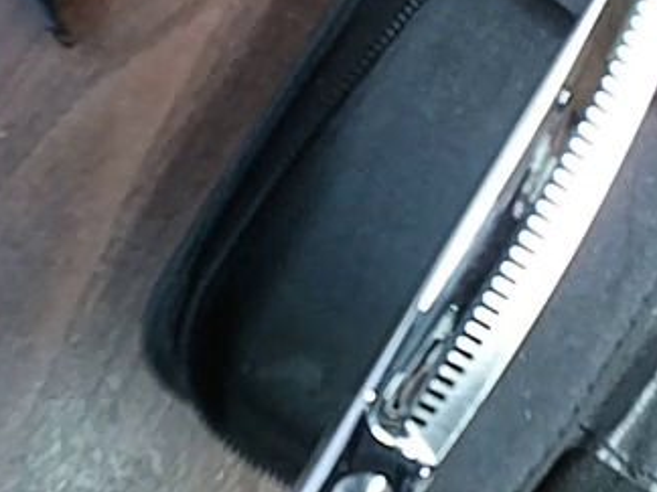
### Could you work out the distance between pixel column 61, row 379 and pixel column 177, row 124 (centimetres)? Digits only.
6.4

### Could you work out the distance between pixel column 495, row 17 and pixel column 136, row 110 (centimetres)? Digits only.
7.7

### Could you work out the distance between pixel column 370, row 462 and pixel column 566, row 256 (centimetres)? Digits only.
3.2

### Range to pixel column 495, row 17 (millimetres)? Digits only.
122

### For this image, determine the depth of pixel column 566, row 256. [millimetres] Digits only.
70

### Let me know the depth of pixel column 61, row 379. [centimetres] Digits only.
14.7

